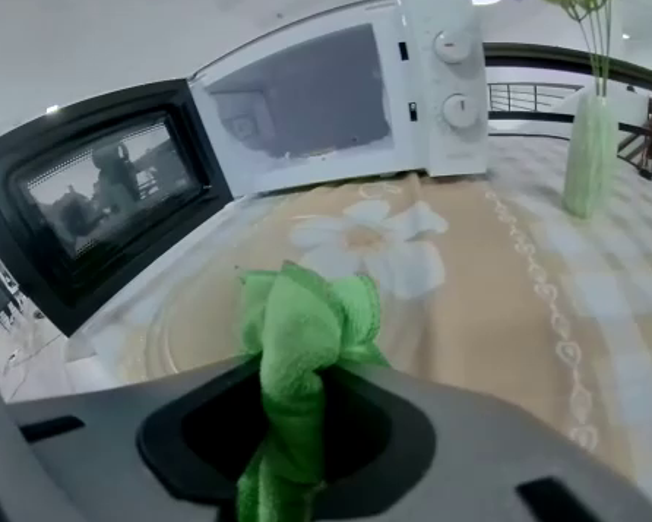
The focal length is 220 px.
Query: What is the distance between the camera and the green cloth near column 294, row 348? Roughly is fine. Write numbers in words.
Result: Ninety millimetres
Query: What distance is point column 354, row 85 from the camera at? Roughly is fine. Write numbers in words.
Result: Three hundred seventy-five millimetres
Query: Which is the far one, point column 376, row 382 or point column 250, row 255?
Result: Point column 250, row 255
Query: At what distance from the camera does point column 250, row 379 appear? Roughly is fine. Write numbers in words.
Result: Eighty-two millimetres
Query: Which would the camera see as farther away: point column 364, row 331 or point column 154, row 183?
Result: Point column 154, row 183
Query: Range to point column 244, row 221? Roughly is fine. Write numbers in words.
Result: Three hundred twenty-two millimetres
